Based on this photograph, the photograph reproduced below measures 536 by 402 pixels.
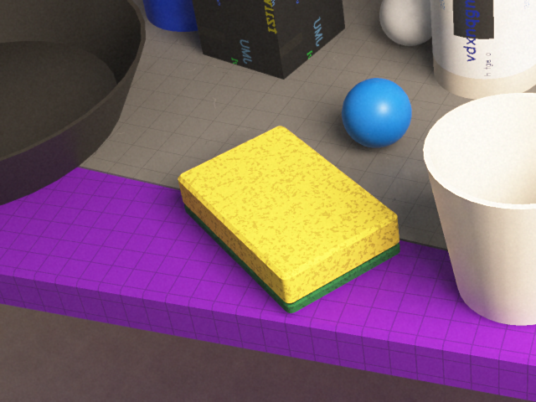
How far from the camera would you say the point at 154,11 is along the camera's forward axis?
30.28 inches

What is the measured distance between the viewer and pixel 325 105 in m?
0.674

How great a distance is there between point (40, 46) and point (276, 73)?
0.181 m

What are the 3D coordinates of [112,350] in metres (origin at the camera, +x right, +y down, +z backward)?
(-0.195, 0.188, -1.380)

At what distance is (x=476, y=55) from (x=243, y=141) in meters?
0.146

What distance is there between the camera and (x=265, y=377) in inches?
51.62

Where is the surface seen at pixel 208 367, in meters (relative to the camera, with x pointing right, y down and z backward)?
(-0.073, 0.202, -1.336)

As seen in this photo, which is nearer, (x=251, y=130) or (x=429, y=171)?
(x=429, y=171)

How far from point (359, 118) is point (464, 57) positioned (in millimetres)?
81

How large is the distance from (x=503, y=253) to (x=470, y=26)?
0.638 feet

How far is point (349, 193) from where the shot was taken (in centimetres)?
56.5

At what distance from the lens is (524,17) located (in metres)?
0.625

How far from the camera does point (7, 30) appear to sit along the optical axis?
78.1cm

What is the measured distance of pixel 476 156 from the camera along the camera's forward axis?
1.728 feet

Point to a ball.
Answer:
(376, 112)

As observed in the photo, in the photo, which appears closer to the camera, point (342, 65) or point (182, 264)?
point (182, 264)

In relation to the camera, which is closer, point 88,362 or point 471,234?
point 471,234

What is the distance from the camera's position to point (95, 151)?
670 mm
